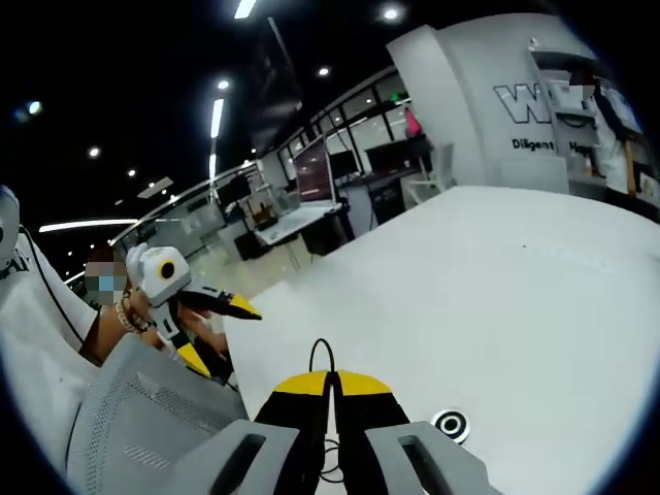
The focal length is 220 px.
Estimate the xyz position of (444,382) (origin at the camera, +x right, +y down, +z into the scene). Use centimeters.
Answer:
(12.7, 13.6, 19.7)

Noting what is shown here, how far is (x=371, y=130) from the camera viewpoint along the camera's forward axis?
11.421 feet

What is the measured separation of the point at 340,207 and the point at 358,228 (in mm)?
1595

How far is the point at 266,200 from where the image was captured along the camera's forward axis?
467.4 cm

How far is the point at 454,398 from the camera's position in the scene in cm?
17.4

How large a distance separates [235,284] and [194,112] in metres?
2.730

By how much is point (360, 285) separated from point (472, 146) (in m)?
2.201

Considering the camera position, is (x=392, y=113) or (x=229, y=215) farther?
(x=229, y=215)

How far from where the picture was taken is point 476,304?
0.279 metres

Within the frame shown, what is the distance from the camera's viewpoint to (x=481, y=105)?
1.369m

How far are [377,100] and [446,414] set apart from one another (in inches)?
165.85

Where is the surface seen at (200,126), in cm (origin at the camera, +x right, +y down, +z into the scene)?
(-222.9, -230.0, 264.1)

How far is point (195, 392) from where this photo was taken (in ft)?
0.706

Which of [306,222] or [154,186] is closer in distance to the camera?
[306,222]

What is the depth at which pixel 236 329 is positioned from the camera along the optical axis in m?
0.438

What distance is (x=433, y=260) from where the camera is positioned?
43.3 cm

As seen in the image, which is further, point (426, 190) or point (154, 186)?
point (154, 186)

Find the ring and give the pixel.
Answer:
(322, 356)
